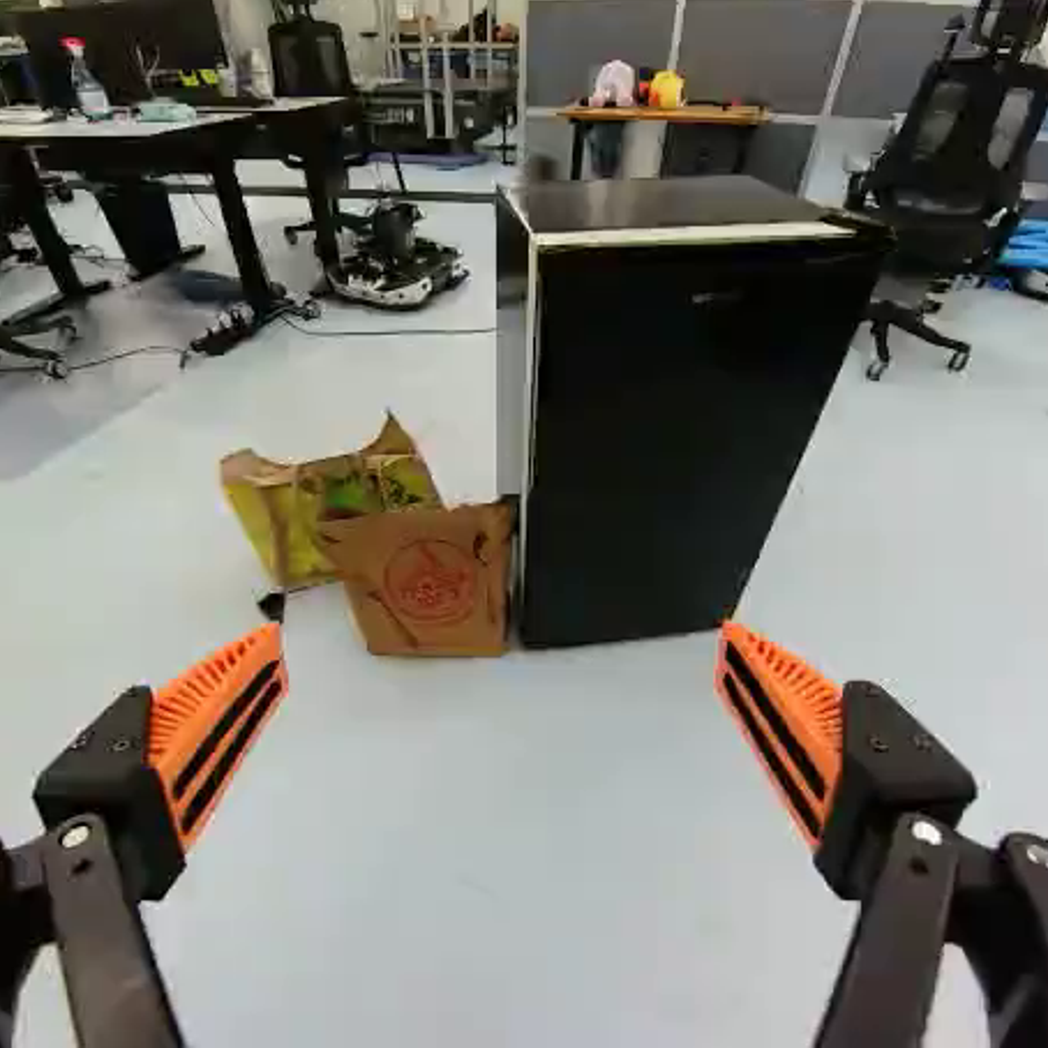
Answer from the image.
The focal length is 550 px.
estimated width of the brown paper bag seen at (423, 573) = 31 centimetres
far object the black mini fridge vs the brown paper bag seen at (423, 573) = the brown paper bag
